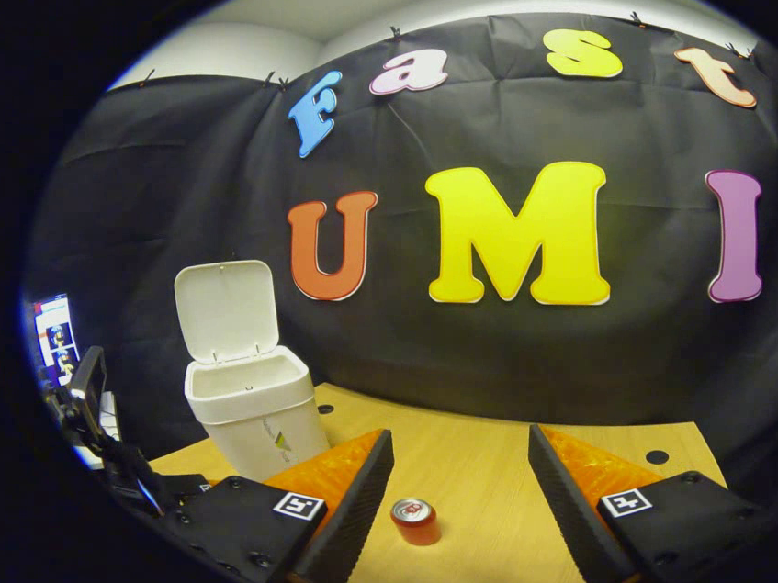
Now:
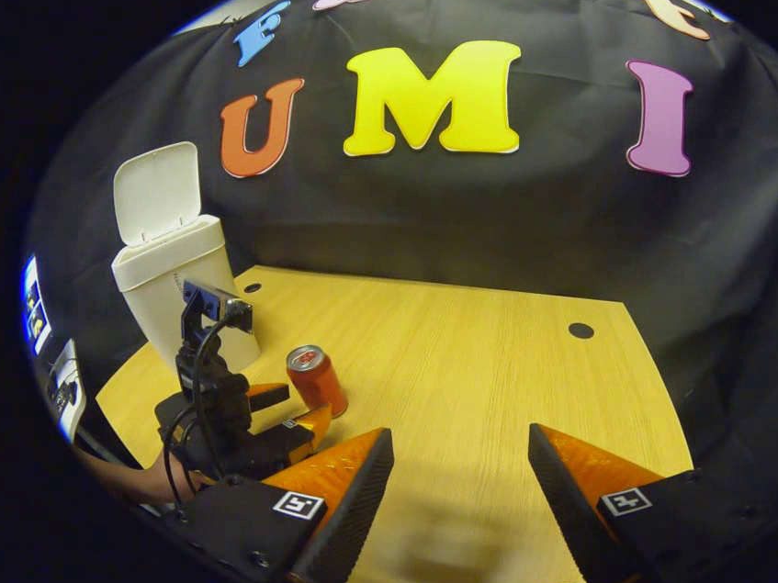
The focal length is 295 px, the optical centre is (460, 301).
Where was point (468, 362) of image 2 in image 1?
hidden
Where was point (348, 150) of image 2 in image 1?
[434, 294]
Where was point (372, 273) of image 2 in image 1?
[454, 409]
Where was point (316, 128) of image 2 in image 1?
[395, 255]
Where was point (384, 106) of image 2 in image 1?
[471, 247]
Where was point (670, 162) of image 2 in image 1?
[746, 286]
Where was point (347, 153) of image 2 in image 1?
[433, 298]
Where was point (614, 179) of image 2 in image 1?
[696, 316]
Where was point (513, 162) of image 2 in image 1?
[602, 312]
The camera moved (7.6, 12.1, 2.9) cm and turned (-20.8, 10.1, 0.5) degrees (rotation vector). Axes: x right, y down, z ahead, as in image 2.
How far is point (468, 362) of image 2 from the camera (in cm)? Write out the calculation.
Match in image 1: hidden, so can't triangulate
Estimated depth ≈ 47.8 cm
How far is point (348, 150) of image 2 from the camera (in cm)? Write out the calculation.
Match in image 1: (434, 294)
Lens distortion: too large to triangulate
Estimated depth ≈ 50.8 cm
